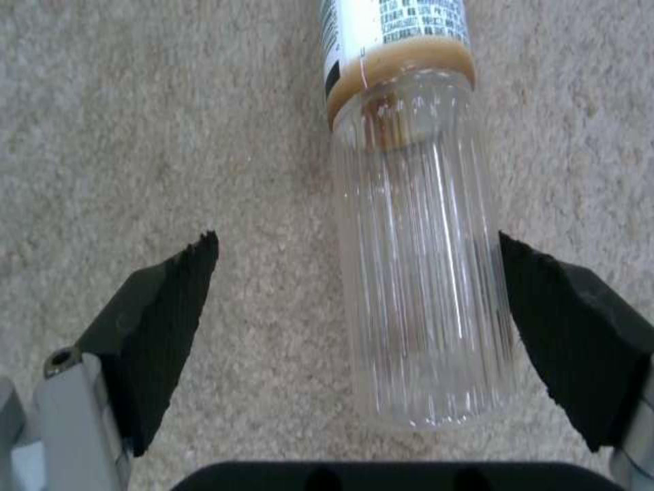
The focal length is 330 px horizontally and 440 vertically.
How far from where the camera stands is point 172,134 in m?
0.128

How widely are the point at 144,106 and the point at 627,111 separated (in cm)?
21.2

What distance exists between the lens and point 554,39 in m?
0.154

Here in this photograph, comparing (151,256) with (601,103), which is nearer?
(151,256)

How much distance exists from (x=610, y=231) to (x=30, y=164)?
0.775ft

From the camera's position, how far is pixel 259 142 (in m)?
0.132

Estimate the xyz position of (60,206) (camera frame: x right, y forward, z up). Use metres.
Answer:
(-0.098, 0.121, 0.010)

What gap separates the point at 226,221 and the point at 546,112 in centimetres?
14.4

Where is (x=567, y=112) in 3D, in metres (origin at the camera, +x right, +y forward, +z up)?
(0.109, 0.151, 0.045)

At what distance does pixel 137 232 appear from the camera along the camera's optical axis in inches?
4.83

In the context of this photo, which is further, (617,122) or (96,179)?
(617,122)

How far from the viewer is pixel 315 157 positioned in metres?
0.134

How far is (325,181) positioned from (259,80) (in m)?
0.041

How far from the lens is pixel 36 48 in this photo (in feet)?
0.412

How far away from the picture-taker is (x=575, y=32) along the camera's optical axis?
0.156 m

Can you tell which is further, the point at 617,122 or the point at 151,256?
the point at 617,122

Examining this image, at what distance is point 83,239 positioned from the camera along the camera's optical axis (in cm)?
12.0

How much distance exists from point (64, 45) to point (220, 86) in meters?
0.060

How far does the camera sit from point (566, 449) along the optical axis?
0.437ft

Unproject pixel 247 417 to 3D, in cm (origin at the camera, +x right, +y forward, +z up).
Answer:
(-2.9, 12.0, -4.7)

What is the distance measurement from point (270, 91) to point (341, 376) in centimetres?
8.9
